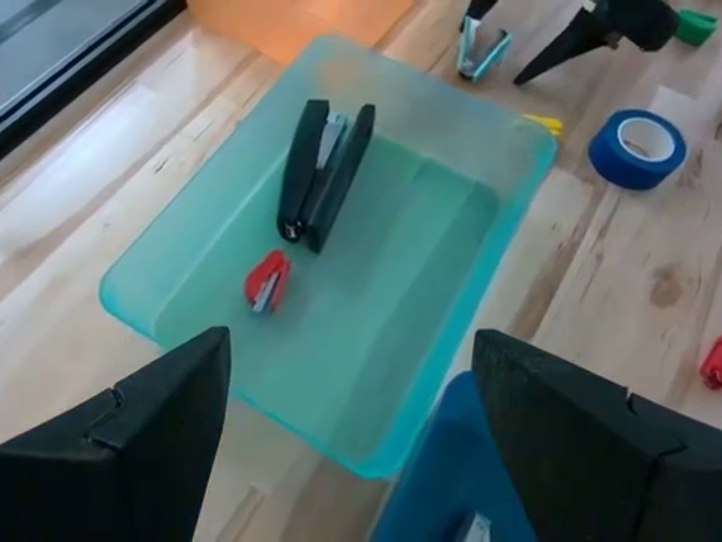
Operator: Estimate the sideways and vertical offset of the black stapler at [322, 170] from the gripper's line of sight.
Robot: left by 0.002 m and up by 0.006 m
Operator: In this picture, the small red stapler at [266, 282] is left of the gripper or right?
Robot: left
Operator: Tool tip moves 0.5 m along its heading. Still short of the black stapler at [322, 170] afterwards? Answer yes or no.
Robot: no
